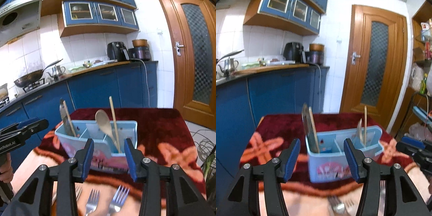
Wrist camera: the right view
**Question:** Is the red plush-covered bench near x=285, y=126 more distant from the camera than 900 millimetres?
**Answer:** no

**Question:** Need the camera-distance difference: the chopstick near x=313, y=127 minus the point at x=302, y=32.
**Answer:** around -986 millimetres

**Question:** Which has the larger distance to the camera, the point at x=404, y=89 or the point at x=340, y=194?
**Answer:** the point at x=404, y=89

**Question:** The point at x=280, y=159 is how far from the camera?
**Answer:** around 75 millimetres

